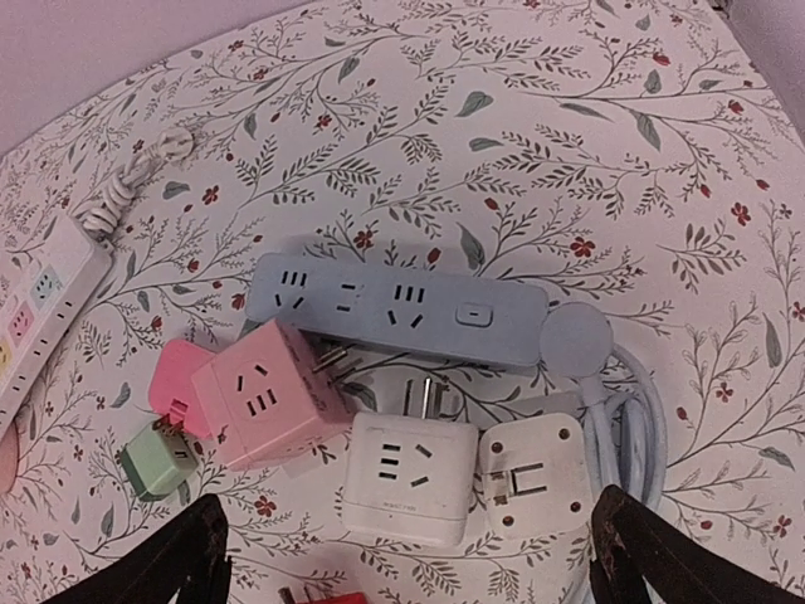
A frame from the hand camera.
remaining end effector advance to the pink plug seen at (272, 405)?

9.2cm

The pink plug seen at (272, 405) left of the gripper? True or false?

True

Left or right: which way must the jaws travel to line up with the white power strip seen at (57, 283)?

Left

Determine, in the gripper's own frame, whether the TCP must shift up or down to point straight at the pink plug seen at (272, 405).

Down

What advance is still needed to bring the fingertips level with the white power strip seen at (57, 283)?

20.1cm

